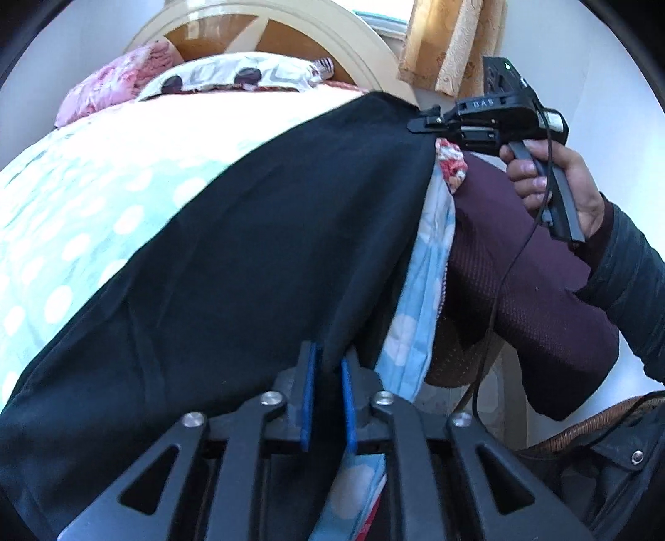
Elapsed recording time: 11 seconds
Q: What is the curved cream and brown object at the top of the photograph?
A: It is the headboard of a bed.
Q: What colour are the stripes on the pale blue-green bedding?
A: The pale blue-green bedding has white dots rather than stripes.
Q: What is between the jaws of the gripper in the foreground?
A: Black fabric
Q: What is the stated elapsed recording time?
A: The stated elapsed recording time is 11 seconds.
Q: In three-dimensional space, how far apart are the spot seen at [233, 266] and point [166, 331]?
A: About 0.054 m
